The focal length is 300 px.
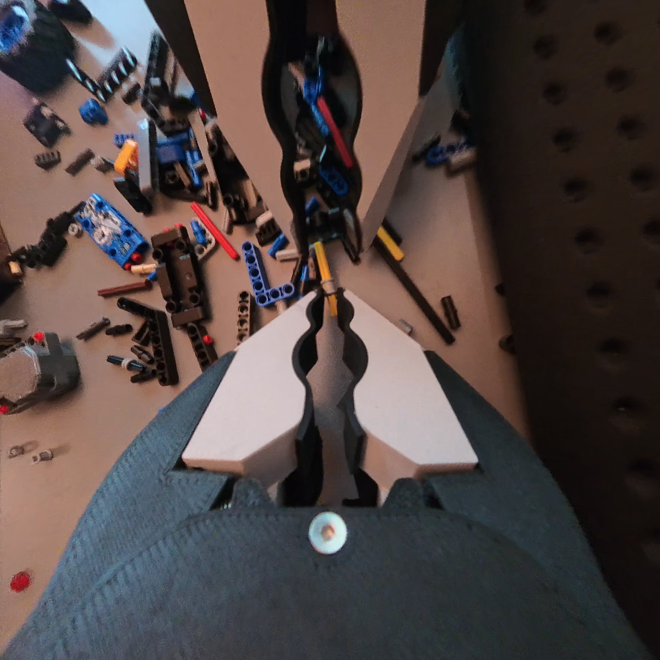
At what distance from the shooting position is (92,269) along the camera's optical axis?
0.204 m

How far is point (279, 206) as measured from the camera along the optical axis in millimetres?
126

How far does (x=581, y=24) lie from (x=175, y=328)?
0.241 meters

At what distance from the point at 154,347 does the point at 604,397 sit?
8.60 inches

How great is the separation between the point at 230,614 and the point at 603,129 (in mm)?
189

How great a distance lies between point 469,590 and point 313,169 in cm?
17.9

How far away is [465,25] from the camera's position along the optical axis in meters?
0.144

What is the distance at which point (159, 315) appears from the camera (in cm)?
18.2

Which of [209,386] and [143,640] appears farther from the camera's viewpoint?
[209,386]

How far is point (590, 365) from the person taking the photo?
0.115 metres

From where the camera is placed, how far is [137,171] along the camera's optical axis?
0.658 ft

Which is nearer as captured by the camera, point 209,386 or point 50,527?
point 209,386

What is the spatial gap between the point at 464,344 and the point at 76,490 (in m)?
0.250

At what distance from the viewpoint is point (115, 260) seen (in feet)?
0.630

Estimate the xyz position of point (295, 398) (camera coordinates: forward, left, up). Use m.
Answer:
(0.079, 0.009, -0.018)

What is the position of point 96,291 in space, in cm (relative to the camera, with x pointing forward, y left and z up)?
(20.2, 15.8, 2.6)

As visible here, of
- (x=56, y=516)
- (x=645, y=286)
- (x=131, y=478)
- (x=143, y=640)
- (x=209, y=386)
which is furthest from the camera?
(x=56, y=516)

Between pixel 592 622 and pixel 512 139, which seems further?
pixel 512 139

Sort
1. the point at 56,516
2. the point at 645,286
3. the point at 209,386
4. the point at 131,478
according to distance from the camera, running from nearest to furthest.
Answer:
the point at 131,478
the point at 209,386
the point at 645,286
the point at 56,516

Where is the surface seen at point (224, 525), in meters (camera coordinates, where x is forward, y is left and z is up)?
(0.051, 0.018, -0.032)

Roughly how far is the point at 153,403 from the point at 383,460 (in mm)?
169

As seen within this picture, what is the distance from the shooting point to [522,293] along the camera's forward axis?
0.422 feet

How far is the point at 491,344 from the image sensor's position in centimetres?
14.4
